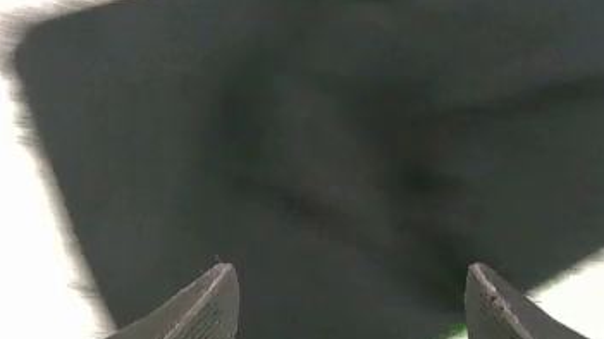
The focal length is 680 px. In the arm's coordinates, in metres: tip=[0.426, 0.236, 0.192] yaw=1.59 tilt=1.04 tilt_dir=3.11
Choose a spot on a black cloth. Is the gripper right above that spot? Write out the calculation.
Black cloth: pixel (496, 66)
Going straight down, the gripper lands at: (327, 295)
Gap right in the picture ≈ 0.081 m
Gap up in the picture ≈ 0.111 m
Picture right, in the arm's axes = (cos(yaw), sin(yaw)) = (cos(1.59), sin(1.59)) = (-0.019, 1.000)
Picture up, in the arm's axes = (-sin(yaw), cos(yaw)) = (-1.000, -0.019)
Move = gap right × picture right + gap up × picture up = 0.081 × (-0.019, 1.000) + 0.111 × (-1.000, -0.019) = (-0.113, 0.079) m
Target = tip + move = (0.426, 0.236) + (-0.113, 0.079) = (0.313, 0.315) m
Length of the move = √((-0.113)² + 0.079²) = 0.138 m
Lined up (within 0.02 m)? 0.138 ≥ 0.02, so no
